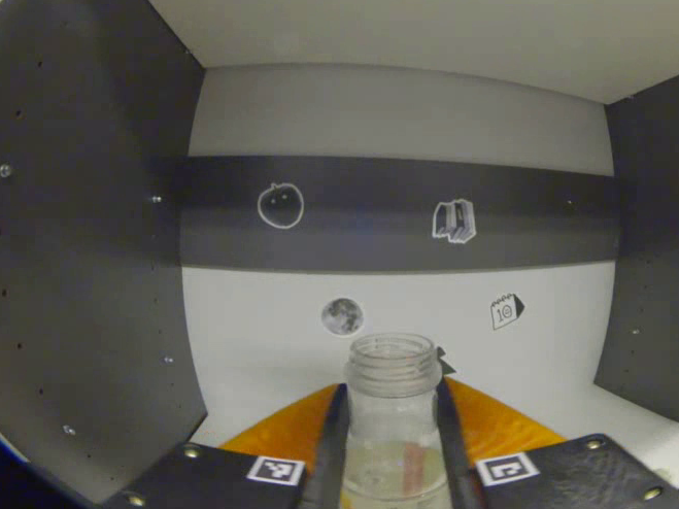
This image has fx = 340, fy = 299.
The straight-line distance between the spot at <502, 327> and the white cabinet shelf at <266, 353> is 258mm.
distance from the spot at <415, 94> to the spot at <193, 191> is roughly 254mm
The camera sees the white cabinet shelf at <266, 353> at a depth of 328mm.
